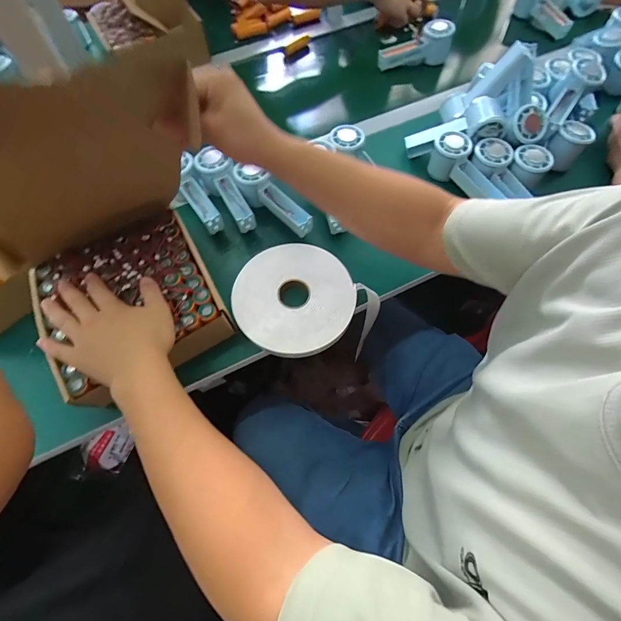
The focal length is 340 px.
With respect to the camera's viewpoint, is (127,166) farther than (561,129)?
No

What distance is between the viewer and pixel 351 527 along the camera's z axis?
482mm

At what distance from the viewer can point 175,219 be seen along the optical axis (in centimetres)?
45.6

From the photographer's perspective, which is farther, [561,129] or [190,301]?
[561,129]

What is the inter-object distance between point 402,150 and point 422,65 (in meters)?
0.278

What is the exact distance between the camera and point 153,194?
17.15 inches

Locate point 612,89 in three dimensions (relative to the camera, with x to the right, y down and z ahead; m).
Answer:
(0.561, -0.412, 0.627)

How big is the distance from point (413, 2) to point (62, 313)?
912 mm

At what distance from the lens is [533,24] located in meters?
0.715

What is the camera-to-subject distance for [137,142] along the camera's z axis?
15.30 inches

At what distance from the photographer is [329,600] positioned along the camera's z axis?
19.3cm

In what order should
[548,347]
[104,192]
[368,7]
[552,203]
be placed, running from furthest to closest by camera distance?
[368,7]
[104,192]
[552,203]
[548,347]

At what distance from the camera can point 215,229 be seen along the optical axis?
1.696 ft

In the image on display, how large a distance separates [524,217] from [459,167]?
28.1 centimetres

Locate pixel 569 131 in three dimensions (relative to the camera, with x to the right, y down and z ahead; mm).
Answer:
(409, -282, 533)

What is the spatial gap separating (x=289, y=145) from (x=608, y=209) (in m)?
0.285

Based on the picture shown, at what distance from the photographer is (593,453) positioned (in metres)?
0.176

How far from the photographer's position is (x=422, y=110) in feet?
2.179

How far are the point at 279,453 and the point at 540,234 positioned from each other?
0.452m

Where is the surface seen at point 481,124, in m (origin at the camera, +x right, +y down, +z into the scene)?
(0.266, -0.290, 0.524)

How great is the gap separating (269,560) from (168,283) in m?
0.319

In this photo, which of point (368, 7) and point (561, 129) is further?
point (368, 7)

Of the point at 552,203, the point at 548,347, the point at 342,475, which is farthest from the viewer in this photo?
the point at 342,475
